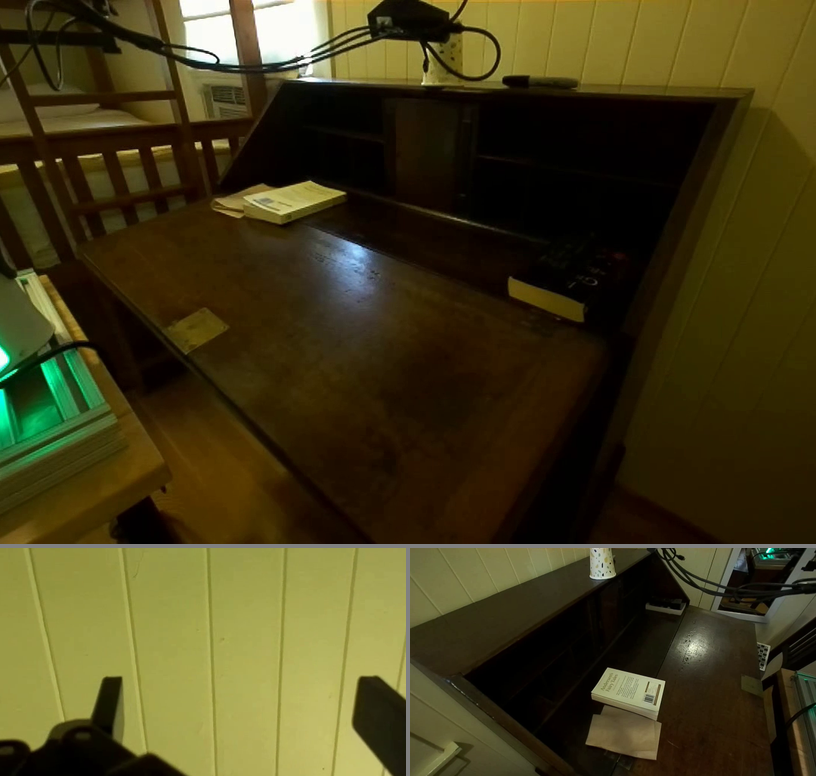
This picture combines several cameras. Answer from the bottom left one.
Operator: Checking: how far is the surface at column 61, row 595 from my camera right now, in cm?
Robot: Somewhere near 38.0 cm.
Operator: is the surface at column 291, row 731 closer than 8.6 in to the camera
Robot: nope
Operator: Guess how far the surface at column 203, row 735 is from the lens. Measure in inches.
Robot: 19.3 in from the camera.
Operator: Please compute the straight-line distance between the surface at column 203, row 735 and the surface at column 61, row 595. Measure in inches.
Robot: approx 8.7 in
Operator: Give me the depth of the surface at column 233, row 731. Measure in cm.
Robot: Somewhere near 50.0 cm.
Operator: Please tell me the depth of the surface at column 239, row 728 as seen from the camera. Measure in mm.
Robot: I'd estimate 499 mm.
